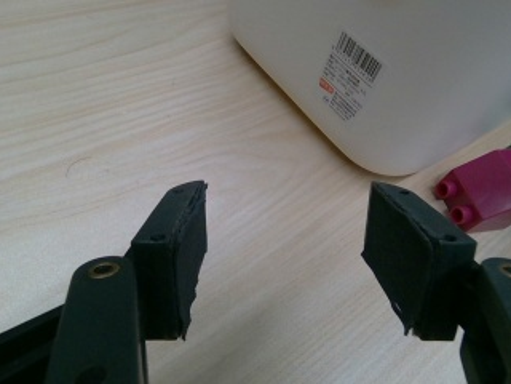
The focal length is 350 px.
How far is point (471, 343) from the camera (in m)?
0.069
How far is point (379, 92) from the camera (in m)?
0.147
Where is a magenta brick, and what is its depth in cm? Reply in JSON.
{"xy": [492, 189], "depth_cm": 17.0}
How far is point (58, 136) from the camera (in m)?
0.170
